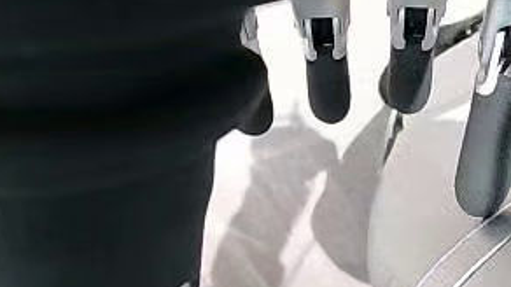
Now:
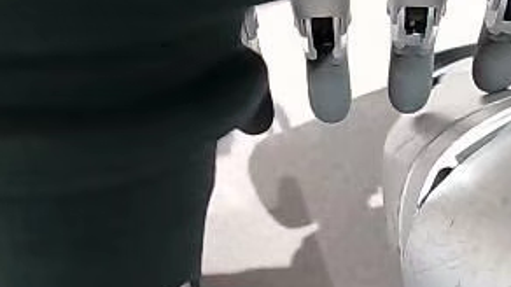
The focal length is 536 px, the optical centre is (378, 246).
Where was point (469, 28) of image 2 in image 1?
hidden
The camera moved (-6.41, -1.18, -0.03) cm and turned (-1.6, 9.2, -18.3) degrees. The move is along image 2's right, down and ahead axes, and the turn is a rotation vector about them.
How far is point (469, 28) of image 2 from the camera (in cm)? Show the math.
Same point in image 1: hidden, so can't triangulate
Depth ≈ 63.1 cm
